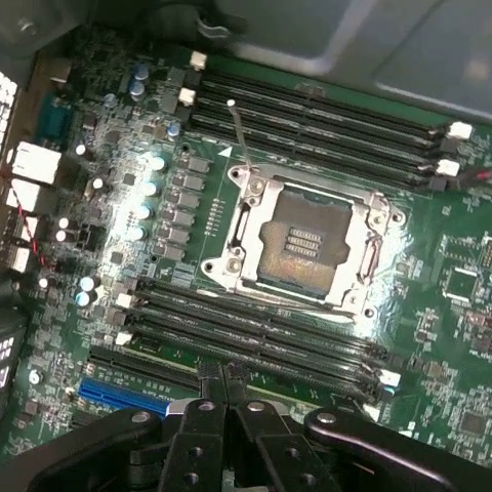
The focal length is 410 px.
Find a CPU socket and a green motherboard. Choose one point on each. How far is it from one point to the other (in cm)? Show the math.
CPU socket: pixel (301, 250), depth ~ 23.2 cm
Green motherboard: pixel (365, 292), depth ~ 22.9 cm
Difference in the image plane ~ 4.3 cm
Depth difference = 23.2 - 22.9 = 0.3 cm
Straight-line distance = sqrt(difference in the image plane**2 + depth difference**2) = sqrt(4.3**2 + 0.3**2) = 4.3 cm
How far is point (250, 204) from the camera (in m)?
0.232
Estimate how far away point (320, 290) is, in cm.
23.0
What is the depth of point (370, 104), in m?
0.229
